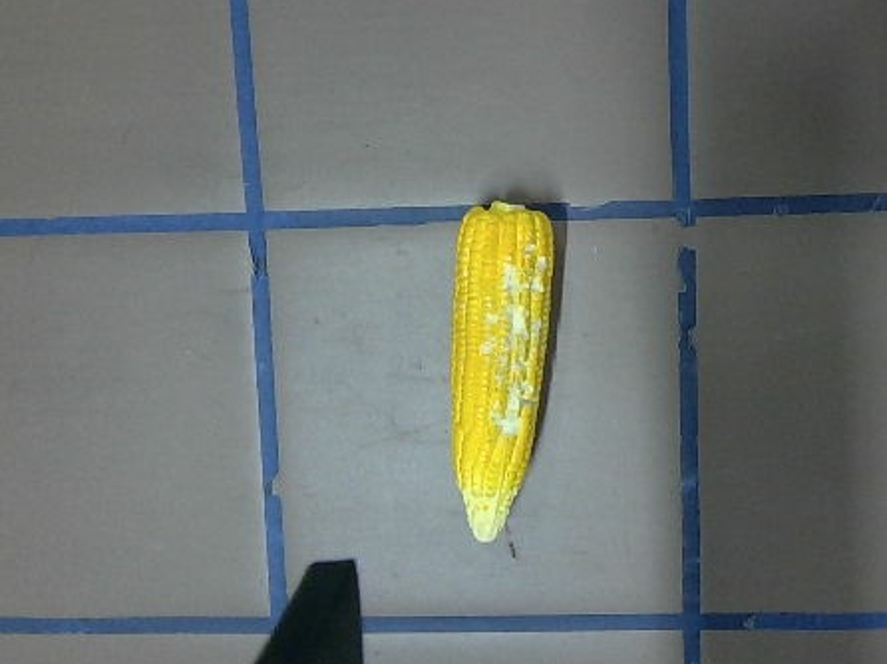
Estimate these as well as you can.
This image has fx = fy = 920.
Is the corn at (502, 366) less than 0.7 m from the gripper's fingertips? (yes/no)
yes
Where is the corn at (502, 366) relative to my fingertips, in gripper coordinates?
left by 0.045 m / down by 0.038 m / forward by 0.305 m
